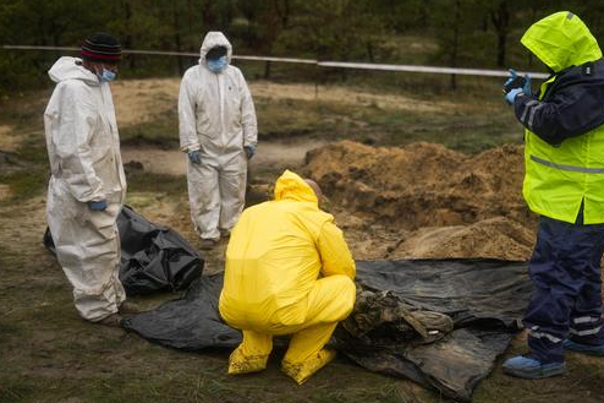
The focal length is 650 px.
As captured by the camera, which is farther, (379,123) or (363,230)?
(379,123)

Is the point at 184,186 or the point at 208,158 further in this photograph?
the point at 184,186

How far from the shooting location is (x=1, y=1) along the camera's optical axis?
39.4 feet

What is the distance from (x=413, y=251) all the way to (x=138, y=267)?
7.63 feet

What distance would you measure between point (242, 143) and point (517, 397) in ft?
12.5

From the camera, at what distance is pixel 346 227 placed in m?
6.69

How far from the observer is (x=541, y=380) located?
3.60 meters

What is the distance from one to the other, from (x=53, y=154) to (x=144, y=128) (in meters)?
7.38

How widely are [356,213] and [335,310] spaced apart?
3.94m

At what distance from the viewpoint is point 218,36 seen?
6.17 metres

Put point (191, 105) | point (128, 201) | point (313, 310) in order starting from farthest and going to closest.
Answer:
point (128, 201) → point (191, 105) → point (313, 310)

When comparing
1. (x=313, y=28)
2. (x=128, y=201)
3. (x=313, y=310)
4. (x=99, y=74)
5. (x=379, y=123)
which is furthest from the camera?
(x=313, y=28)

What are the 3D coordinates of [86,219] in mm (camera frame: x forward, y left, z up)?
(4312, 1429, -121)

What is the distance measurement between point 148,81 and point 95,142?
11.6 metres

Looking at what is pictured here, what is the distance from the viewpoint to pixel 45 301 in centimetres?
490

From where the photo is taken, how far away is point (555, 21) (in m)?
3.39

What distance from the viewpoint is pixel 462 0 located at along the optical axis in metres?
16.3

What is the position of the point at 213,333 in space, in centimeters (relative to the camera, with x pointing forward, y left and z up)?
(413, 56, -84)

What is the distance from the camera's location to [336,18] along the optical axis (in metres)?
17.6

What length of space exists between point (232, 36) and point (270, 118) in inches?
486

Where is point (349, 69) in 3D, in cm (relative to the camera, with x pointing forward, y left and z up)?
(1873, -137, 383)

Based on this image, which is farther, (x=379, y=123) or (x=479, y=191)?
(x=379, y=123)

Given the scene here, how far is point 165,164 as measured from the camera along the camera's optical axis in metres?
9.59
